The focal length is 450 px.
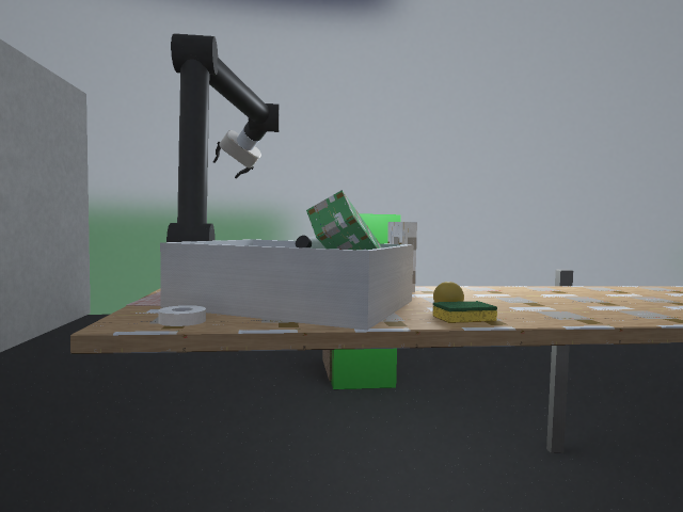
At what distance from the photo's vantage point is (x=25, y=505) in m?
1.67

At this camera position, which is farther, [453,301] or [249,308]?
[453,301]

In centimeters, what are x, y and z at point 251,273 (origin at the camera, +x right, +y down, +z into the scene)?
(-15.0, 2.9, 74.6)

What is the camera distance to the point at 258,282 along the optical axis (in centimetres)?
74.1

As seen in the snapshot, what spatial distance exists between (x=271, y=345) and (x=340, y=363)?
2.33 m

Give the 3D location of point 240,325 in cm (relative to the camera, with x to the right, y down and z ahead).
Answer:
(-15.5, 10.8, 68.8)

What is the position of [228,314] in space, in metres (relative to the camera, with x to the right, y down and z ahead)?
(-0.193, 0.100, 0.767)

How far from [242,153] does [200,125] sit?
429 millimetres

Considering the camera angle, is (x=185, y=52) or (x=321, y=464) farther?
(x=321, y=464)

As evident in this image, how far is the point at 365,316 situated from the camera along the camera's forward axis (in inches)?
26.58

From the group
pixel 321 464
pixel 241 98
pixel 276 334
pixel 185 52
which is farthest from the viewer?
pixel 321 464

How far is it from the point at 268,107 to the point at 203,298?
0.72 metres

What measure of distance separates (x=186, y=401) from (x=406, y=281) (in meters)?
2.23

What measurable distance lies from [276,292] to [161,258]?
24.5 centimetres

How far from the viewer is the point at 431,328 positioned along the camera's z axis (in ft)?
2.29

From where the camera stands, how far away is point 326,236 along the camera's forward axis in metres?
0.78

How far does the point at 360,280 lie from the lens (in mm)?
675

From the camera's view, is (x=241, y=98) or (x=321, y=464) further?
(x=321, y=464)

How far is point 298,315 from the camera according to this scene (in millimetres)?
717

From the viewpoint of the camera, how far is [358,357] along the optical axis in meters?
2.92

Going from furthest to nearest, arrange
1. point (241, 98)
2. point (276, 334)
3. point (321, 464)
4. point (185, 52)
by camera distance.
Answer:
point (321, 464)
point (241, 98)
point (185, 52)
point (276, 334)

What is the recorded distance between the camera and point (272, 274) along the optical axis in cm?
73.1

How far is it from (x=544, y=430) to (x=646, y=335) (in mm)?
1921
